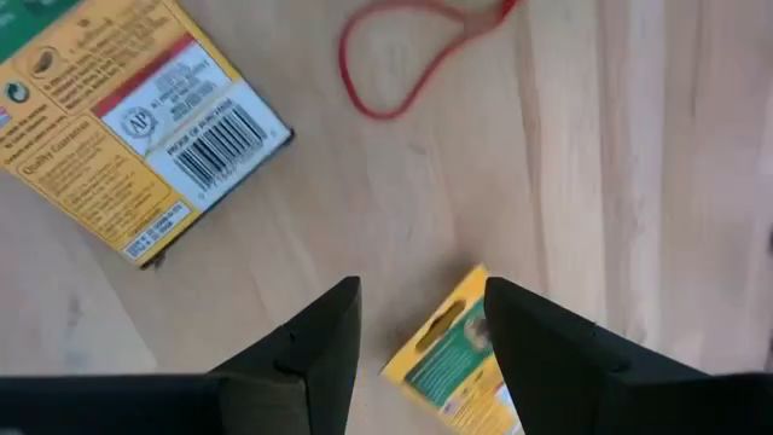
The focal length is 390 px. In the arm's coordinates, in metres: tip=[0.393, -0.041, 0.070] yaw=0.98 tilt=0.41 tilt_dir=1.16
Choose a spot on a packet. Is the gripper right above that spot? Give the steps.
Packet: at (449, 357)
Going straight down, the gripper lands at: (349, 225)
Error right in the image ~ 0.047 m
Error up in the image ~ -0.072 m
Image right, in the arm's axes = (cos(yaw), sin(yaw)) = (cos(0.98), sin(0.98)) = (0.557, 0.830)
Image up, in the arm's axes = (-sin(yaw), cos(yaw)) = (-0.830, 0.557)
Move = error right * image right + error up * image up = 0.047 * (0.557, 0.830) + (-0.072) * (-0.830, 0.557) = (0.086, -0.001) m
Target = tip + move = (0.393, -0.041) + (0.086, -0.001) = (0.479, -0.042) m
Distance to move = sqrt(0.086**2 + (-0.001)**2) = 0.086 m
Lined up (within 0.02 m)? 0.086 >= 0.02, so no
